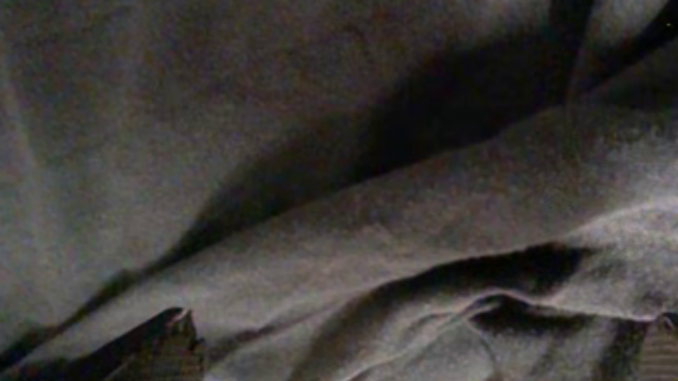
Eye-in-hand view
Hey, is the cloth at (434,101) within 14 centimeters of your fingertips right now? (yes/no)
yes
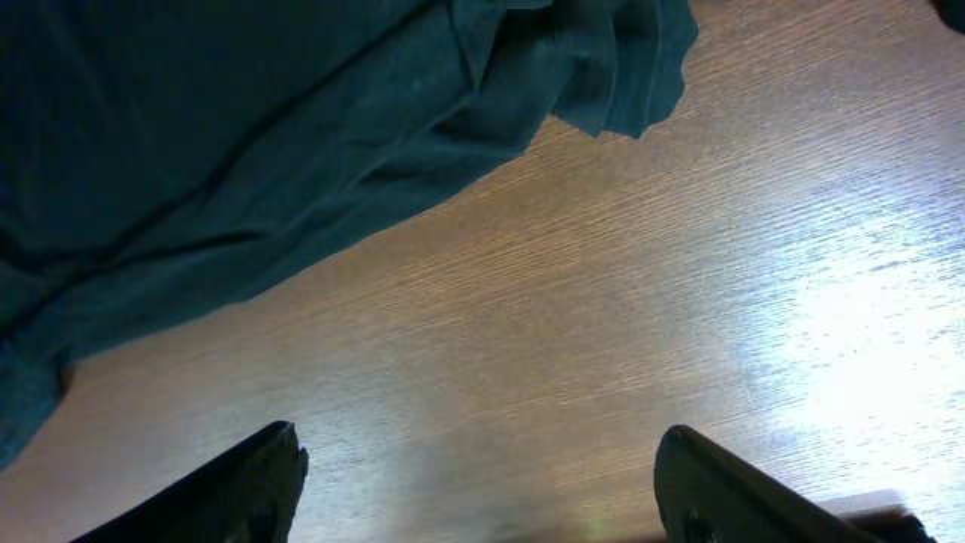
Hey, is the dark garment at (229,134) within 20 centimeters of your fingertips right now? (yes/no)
no
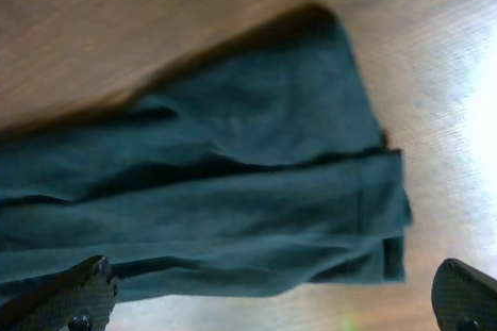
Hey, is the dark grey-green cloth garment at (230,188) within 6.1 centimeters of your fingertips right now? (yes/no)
no
